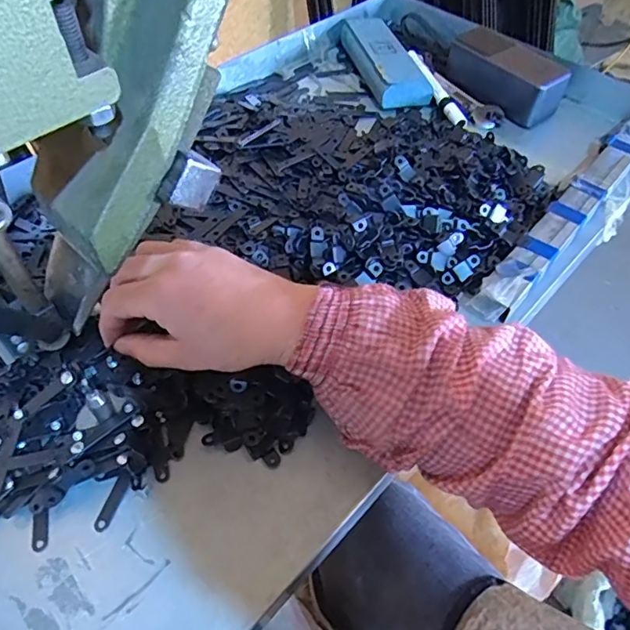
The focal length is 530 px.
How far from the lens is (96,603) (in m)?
0.29

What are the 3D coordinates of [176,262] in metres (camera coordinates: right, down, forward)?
(-0.082, -0.031, 0.312)

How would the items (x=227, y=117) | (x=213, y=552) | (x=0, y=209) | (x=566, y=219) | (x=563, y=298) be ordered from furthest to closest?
(x=563, y=298) > (x=227, y=117) > (x=566, y=219) > (x=213, y=552) > (x=0, y=209)

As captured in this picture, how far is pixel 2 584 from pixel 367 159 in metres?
0.42

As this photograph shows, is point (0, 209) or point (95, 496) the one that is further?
point (95, 496)

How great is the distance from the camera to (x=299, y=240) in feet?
1.35

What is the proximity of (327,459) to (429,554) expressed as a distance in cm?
21.7

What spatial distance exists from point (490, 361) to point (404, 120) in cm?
33.6

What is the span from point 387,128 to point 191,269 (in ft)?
1.06

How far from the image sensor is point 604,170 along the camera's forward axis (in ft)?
1.63

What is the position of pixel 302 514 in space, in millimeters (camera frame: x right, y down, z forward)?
(-8, 121, 321)

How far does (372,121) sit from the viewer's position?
566mm

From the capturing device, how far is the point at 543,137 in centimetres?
56.7

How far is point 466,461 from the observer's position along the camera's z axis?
0.31 m

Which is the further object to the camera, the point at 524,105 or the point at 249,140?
the point at 524,105

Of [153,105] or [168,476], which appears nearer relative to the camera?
[153,105]

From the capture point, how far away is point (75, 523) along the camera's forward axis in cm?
31.8

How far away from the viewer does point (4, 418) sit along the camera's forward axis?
34.6 centimetres

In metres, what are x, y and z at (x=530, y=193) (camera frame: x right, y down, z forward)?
(0.198, -0.112, 0.486)

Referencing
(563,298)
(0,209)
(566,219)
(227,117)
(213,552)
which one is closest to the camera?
(0,209)

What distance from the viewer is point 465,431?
309 millimetres

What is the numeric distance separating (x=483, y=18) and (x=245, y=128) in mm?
1177

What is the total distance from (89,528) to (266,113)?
1.307 ft
